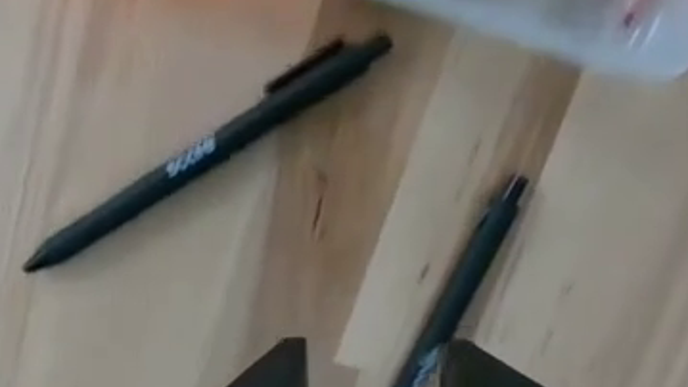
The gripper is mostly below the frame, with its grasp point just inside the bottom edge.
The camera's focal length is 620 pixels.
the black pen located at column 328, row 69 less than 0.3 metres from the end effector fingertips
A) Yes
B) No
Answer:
A
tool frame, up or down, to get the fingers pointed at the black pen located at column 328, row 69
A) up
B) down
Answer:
A
